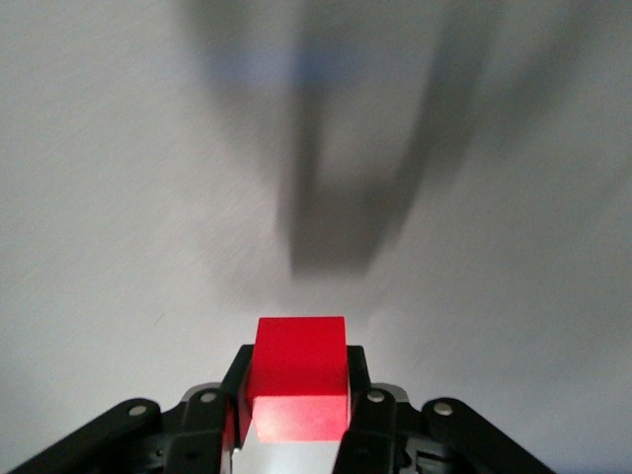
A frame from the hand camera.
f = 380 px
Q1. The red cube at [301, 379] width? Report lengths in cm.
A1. 3.4

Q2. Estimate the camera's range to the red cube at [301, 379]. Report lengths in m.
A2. 0.131

